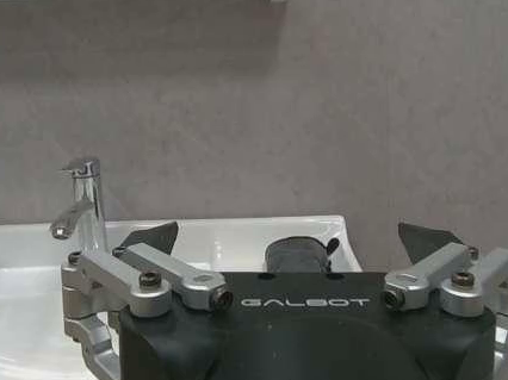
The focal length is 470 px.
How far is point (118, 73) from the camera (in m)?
0.779
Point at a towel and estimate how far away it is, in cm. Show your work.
Position in the image: (296, 253)
Opposite edges: (265, 254), (330, 254)
Apparent span = 330 - 265 = 65 px
Physical span ≈ 9.9 cm
Distance from the camera = focal length · physical span / apparent span = 470 · 9.9 / 65 = 71.6 cm
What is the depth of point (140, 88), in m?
0.782
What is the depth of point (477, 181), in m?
0.809
